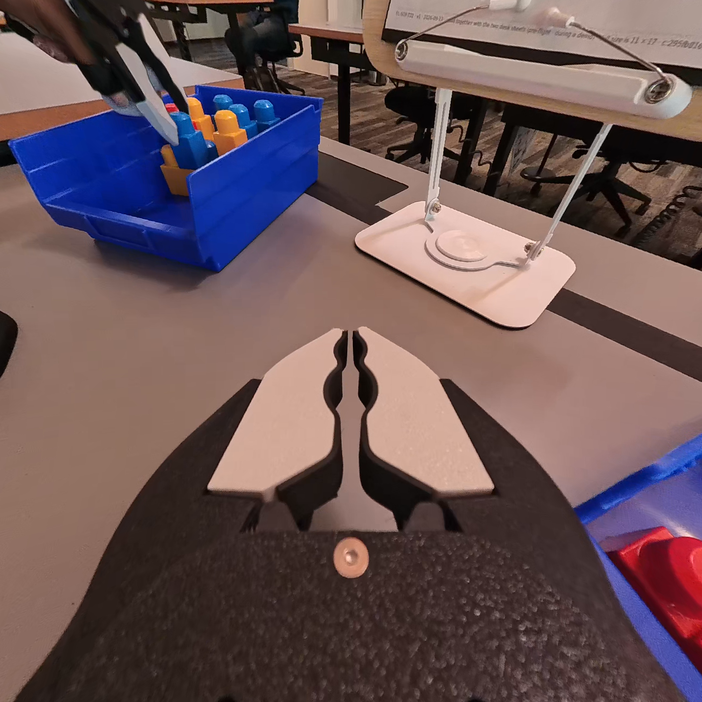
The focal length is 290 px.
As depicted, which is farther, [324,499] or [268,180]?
[268,180]

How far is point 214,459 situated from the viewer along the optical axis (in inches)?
2.75

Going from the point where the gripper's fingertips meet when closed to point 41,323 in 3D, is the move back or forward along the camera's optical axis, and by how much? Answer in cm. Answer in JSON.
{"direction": "forward", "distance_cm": 13.2}

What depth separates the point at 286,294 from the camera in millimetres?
306

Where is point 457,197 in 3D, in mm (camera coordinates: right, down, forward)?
(163, -236, 452)

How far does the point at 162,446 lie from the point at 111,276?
227 millimetres

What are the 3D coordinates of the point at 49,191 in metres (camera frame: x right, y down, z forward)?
(-0.327, -0.173, 0.319)

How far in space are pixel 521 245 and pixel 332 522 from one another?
369mm

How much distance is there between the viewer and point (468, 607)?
0.04 m

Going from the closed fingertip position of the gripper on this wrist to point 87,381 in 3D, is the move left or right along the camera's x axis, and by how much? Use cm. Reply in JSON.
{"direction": "left", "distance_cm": 21.2}

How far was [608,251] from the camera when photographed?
0.37 meters

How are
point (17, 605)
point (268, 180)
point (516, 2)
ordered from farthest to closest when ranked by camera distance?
point (268, 180) > point (516, 2) > point (17, 605)

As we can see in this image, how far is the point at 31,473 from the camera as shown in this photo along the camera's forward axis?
192 mm

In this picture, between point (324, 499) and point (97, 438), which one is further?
point (97, 438)

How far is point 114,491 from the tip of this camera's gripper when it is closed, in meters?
0.18

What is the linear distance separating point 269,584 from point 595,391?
286 millimetres

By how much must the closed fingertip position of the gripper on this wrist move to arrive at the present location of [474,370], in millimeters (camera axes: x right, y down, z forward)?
(105, 25, 106)

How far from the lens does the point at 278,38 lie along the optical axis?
2866 millimetres

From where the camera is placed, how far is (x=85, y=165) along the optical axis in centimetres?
34.2

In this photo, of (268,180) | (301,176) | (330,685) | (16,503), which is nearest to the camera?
(330,685)

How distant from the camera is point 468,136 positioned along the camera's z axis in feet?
5.43

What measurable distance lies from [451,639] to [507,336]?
27.4cm

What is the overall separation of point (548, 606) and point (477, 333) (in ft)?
0.83

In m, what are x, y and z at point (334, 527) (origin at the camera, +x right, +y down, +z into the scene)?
(-0.010, 0.106, 0.176)

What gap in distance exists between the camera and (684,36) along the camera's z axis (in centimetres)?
16.5

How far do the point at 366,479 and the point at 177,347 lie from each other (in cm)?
24.6
